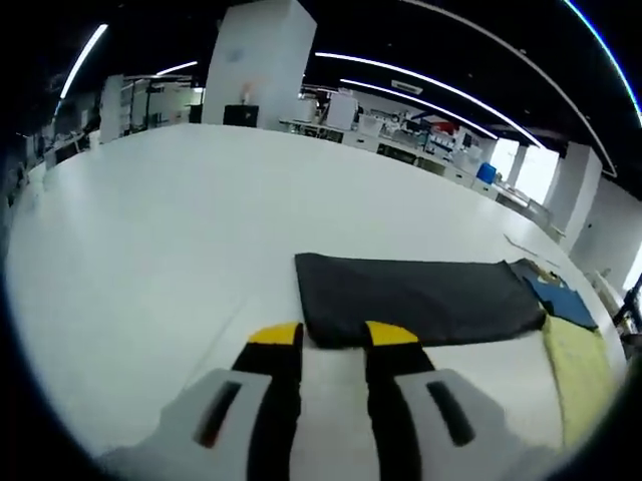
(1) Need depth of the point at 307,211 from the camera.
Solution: 27.7 centimetres.
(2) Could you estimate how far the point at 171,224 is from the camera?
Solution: 19.2 centimetres.
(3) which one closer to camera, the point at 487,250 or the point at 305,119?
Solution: The point at 487,250.
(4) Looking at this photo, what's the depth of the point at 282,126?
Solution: 225.8 centimetres.
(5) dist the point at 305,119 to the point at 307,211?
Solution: 256.8 centimetres.
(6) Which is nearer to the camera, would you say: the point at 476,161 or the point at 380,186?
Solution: The point at 380,186.
